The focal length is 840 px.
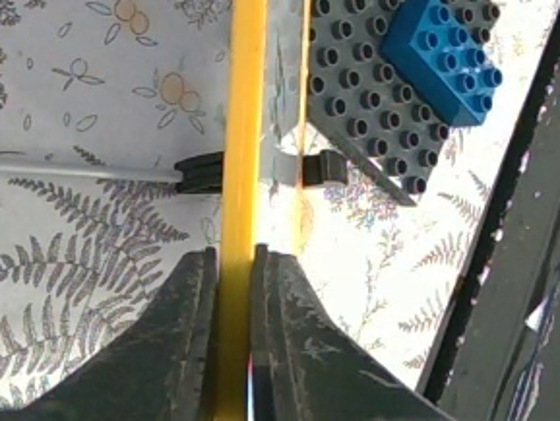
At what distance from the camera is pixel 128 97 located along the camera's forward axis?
324 mm

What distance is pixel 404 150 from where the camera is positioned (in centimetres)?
40.9

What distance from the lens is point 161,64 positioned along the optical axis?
1.093 ft

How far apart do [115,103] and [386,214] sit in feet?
0.51

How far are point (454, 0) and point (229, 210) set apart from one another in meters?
0.33

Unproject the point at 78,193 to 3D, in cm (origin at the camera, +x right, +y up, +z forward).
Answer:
(-7.6, 0.7, 31.1)

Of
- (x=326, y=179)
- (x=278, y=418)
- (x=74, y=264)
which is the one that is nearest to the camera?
(x=278, y=418)

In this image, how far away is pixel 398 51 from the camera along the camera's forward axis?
0.39 metres

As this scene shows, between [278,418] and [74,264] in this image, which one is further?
[74,264]

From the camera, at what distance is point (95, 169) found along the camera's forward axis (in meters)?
0.31

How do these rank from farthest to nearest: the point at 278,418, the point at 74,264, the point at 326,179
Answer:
1. the point at 326,179
2. the point at 74,264
3. the point at 278,418

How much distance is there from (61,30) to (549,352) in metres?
0.34

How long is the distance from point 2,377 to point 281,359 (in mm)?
227

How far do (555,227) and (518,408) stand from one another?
109 millimetres

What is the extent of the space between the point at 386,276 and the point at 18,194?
0.629 feet

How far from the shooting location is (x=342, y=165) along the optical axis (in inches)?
15.19

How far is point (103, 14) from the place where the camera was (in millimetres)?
316

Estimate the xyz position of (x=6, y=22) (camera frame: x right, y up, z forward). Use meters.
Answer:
(-0.098, 0.067, 0.293)

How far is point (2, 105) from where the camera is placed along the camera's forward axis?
29.2 cm

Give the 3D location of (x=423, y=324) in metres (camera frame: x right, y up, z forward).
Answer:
(0.073, -0.058, 0.432)

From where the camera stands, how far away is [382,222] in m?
0.41
